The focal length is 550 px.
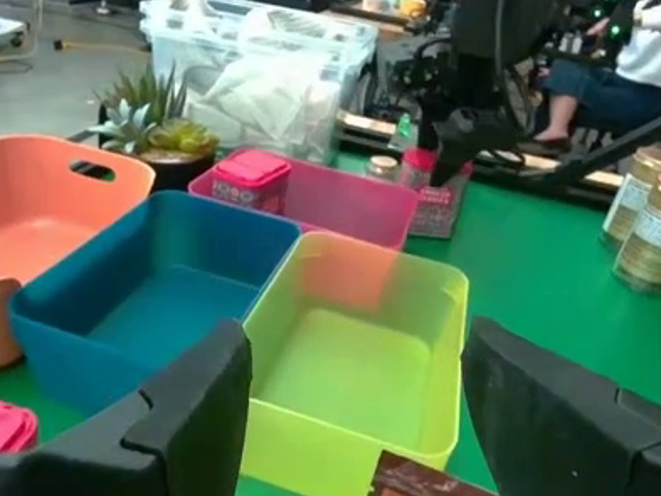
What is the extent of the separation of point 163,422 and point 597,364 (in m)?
0.496

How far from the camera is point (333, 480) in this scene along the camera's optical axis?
0.294 m

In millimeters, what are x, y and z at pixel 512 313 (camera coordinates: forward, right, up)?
(535, 175, -64)

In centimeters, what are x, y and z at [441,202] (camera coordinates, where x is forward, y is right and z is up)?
(62.6, 12.5, 5.1)

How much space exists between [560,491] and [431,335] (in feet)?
1.259

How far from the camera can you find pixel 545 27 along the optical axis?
1.314 ft

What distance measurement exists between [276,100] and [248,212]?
0.878ft

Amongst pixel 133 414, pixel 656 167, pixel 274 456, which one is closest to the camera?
pixel 133 414

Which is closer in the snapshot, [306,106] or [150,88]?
[150,88]

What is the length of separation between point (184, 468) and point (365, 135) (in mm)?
910

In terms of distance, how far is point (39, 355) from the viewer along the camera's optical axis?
12.53 inches

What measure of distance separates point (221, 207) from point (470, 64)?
24.3cm

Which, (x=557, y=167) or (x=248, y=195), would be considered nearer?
(x=248, y=195)

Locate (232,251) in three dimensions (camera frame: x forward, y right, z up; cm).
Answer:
(47.5, -8.6, -0.3)

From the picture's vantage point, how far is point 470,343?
101 mm

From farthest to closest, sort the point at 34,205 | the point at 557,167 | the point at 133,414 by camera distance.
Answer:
the point at 557,167, the point at 34,205, the point at 133,414

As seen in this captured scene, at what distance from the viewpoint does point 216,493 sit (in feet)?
0.255

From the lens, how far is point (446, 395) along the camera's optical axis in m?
0.339

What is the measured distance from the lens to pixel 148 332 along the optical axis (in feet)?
1.342

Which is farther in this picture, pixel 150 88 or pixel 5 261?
pixel 150 88

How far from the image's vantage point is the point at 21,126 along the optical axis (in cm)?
312.4

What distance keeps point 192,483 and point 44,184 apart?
1.630 feet

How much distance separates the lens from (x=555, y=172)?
2.755ft
